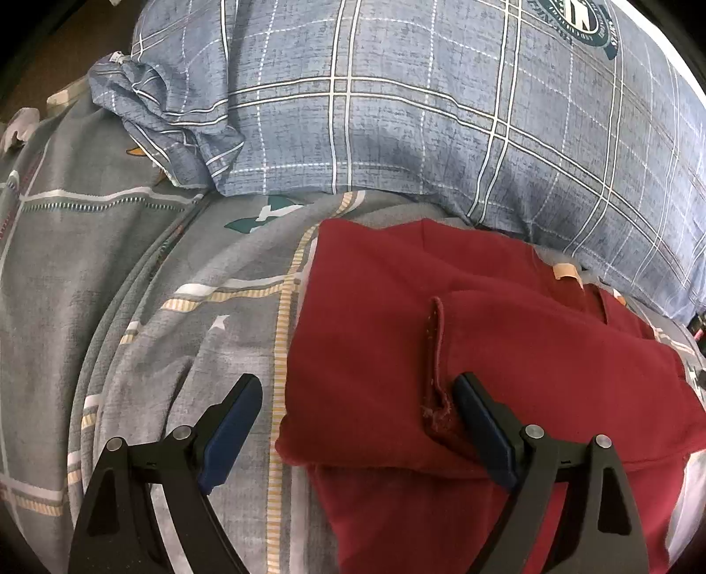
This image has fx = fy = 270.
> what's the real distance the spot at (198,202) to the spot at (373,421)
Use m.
0.243
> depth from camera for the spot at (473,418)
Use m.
0.088
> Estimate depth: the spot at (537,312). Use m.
0.142
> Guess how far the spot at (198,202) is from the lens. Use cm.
22.5
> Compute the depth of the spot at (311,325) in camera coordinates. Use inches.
5.2
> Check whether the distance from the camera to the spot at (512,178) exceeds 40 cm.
No
